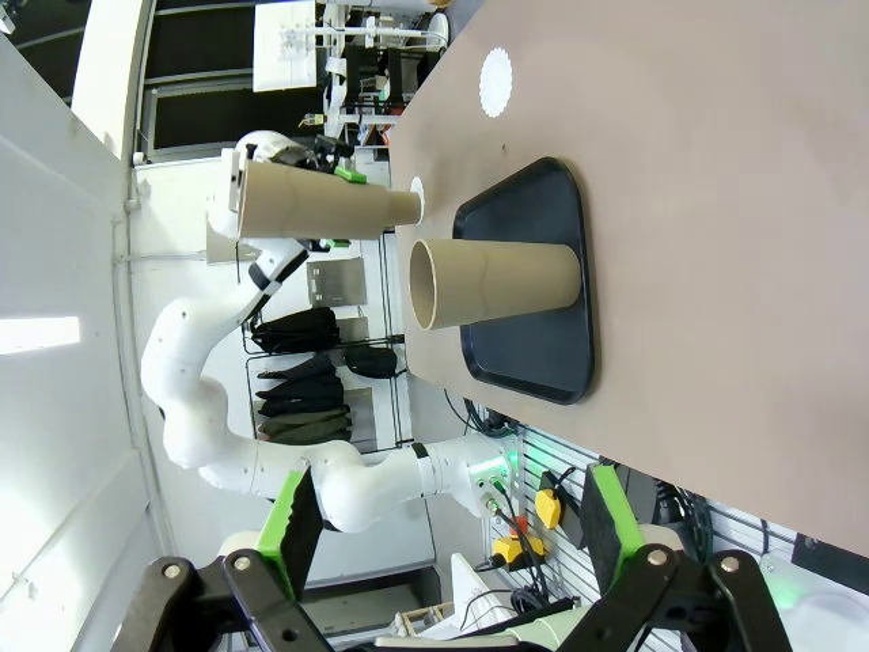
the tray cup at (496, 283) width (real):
74 millimetres
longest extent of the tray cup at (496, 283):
173 millimetres
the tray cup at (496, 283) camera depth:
442 millimetres
